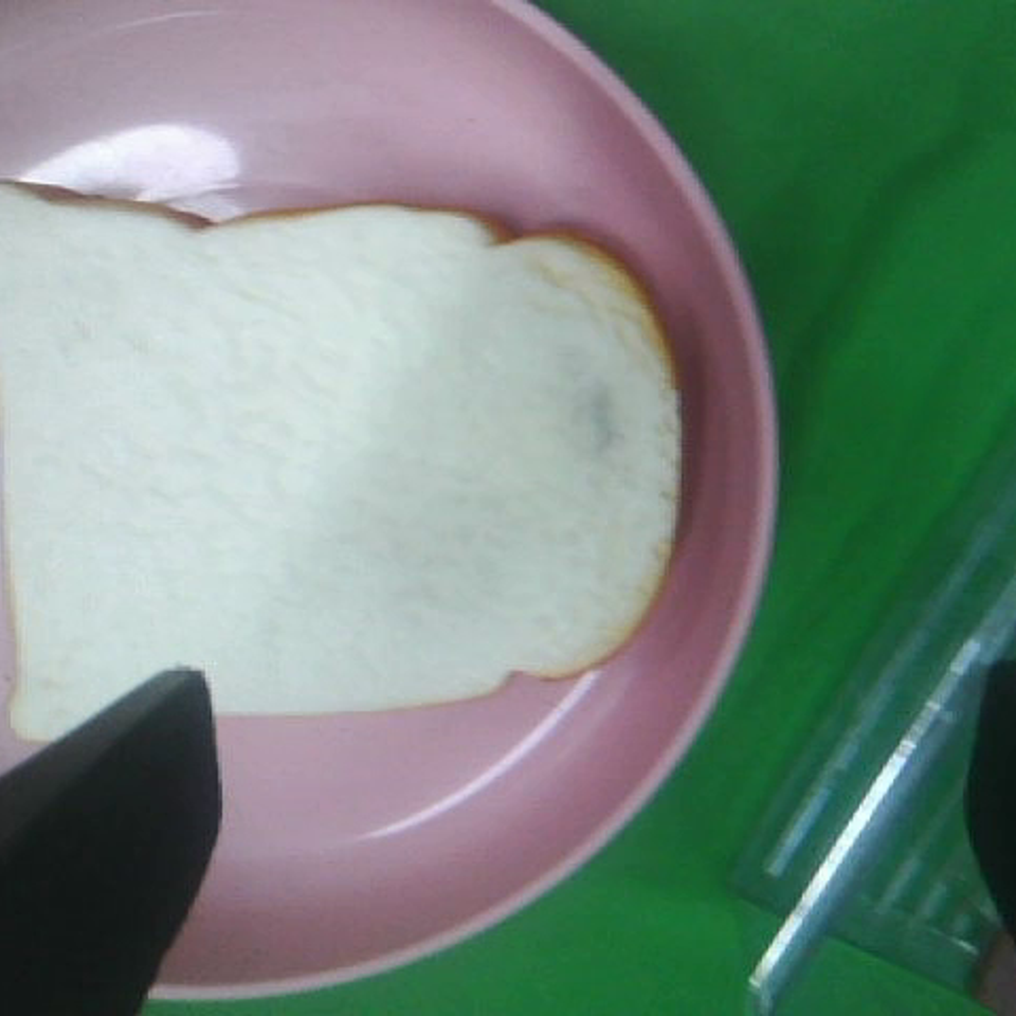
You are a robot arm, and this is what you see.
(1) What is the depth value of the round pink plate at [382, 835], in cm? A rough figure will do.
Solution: 24 cm.
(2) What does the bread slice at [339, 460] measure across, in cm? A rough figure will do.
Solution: 13 cm.
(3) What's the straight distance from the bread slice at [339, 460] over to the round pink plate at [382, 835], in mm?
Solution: 90 mm.
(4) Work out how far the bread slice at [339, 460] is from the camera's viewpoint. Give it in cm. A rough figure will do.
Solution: 20 cm.
